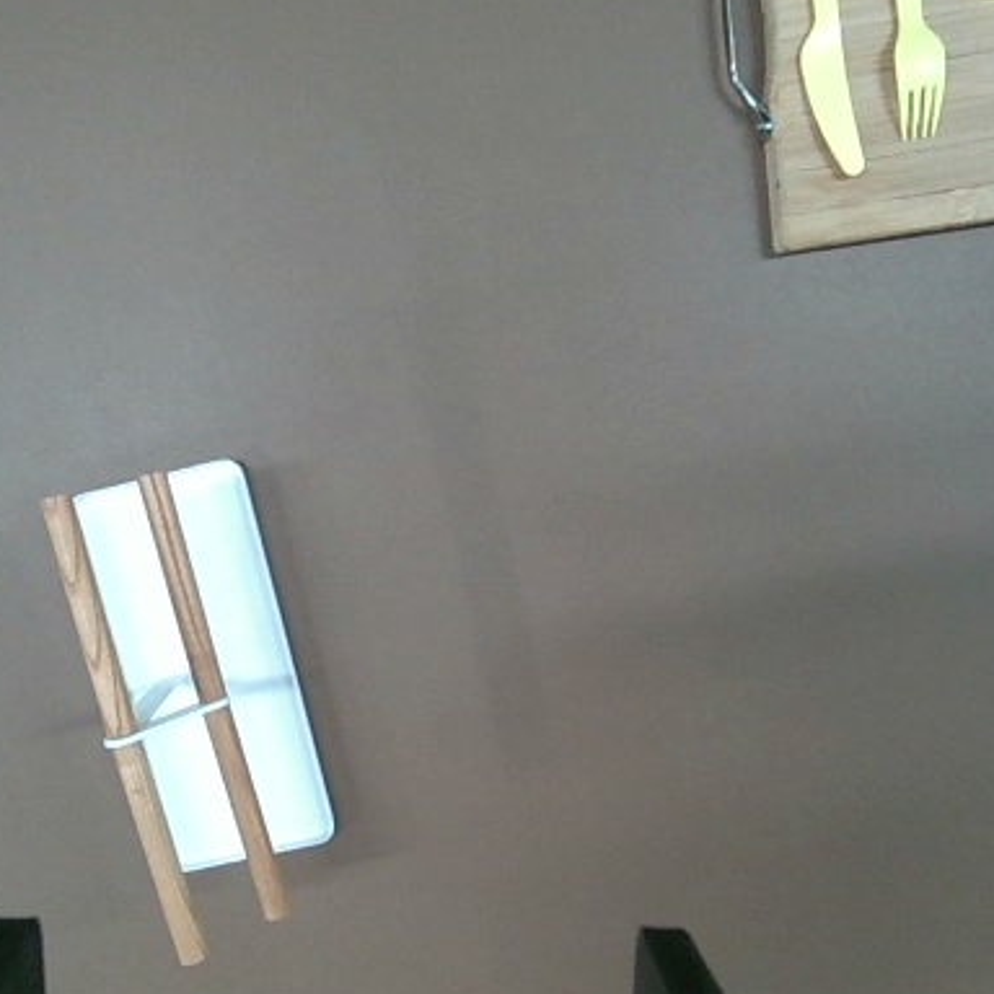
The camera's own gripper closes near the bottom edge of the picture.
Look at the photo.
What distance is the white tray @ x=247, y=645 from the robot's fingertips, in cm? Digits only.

44.0

